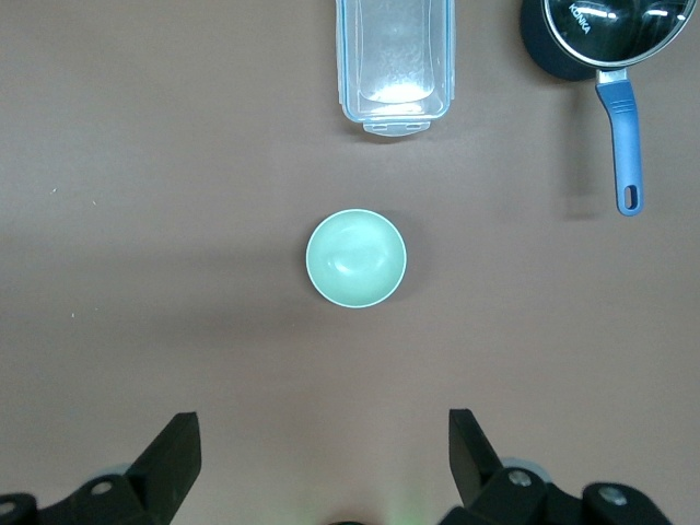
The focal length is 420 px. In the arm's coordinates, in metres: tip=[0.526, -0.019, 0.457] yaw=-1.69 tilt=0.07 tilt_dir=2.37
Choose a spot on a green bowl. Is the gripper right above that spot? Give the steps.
Green bowl: pixel (356, 251)
Where the gripper would land: (354, 253)
Offset right in the picture ≈ 0.002 m
Offset up in the picture ≈ 0.004 m
Picture right, in the arm's axes = (cos(yaw), sin(yaw)) = (cos(-1.69), sin(-1.69)) = (-0.119, -0.993)
Picture up, in the arm's axes = (-sin(yaw), cos(yaw)) = (0.993, -0.119)
Move = offset right × picture right + offset up × picture up = 0.002 × (-0.119, -0.993) + 0.004 × (0.993, -0.119) = (0.004, -0.002) m
New position = tip + move = (0.526, -0.019) + (0.004, -0.002) = (0.530, -0.021) m
Length of the move = √(0.004² + (-0.002)²) = 0.004 m
Lined up (within 0.02 m)? 0.004 < 0.02, so yes
